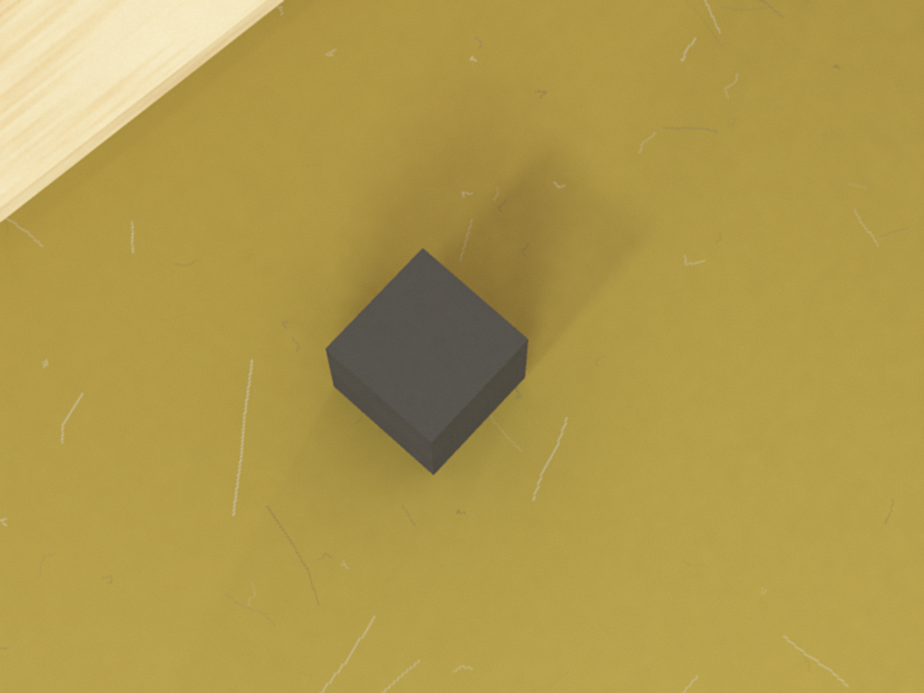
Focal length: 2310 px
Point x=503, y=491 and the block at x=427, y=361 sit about 3.6 cm from each other.
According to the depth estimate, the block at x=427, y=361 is 43.1 cm from the camera.
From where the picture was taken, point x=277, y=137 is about 47.3 cm away.
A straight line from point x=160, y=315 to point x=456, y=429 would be 6.8 cm long.
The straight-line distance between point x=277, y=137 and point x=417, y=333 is 6.4 cm.
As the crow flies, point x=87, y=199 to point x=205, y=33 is 4.2 cm.
